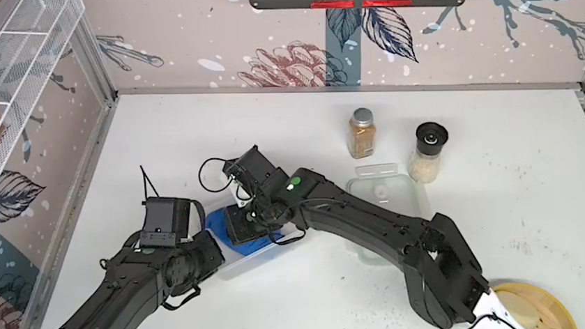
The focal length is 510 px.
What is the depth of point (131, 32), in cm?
116.0
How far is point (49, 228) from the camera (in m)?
1.038
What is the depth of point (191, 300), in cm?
72.5
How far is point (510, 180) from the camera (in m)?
1.070
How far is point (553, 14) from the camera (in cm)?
115.3
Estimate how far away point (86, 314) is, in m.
0.514
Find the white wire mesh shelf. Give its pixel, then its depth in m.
(11, 60), 0.853 m
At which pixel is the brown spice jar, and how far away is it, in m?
(362, 131), 1.040 m
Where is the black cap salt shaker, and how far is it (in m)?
(431, 137), 0.988 m
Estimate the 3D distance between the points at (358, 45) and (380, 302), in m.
0.591
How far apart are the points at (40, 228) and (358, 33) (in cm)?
79.0
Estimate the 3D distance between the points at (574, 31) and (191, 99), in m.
0.923
